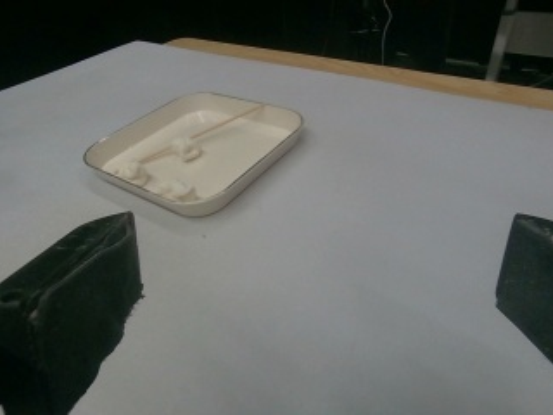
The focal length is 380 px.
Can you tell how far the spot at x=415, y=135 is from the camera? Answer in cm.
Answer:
approx. 32 centimetres
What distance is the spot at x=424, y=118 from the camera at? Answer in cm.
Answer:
approx. 35 centimetres
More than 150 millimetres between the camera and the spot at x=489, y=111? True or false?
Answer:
true
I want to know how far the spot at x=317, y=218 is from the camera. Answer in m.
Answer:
approx. 0.25 metres
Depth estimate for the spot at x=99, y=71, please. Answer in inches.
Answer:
approx. 21 inches
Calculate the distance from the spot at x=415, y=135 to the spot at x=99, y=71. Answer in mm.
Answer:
approx. 453 millimetres
